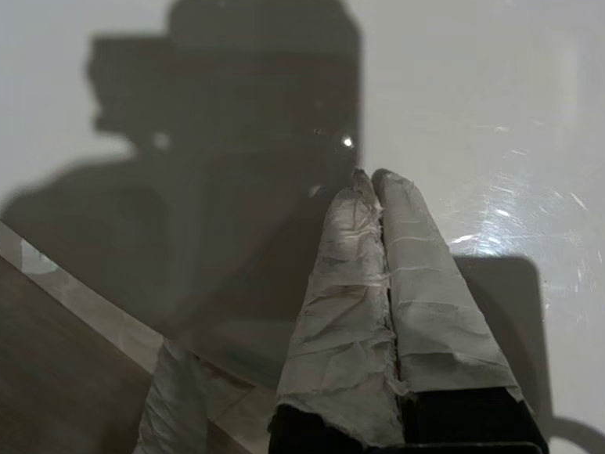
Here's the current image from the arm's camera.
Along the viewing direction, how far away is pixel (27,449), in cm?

Close to 53.8 centimetres.

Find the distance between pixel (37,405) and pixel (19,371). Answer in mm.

I get 48 millimetres.

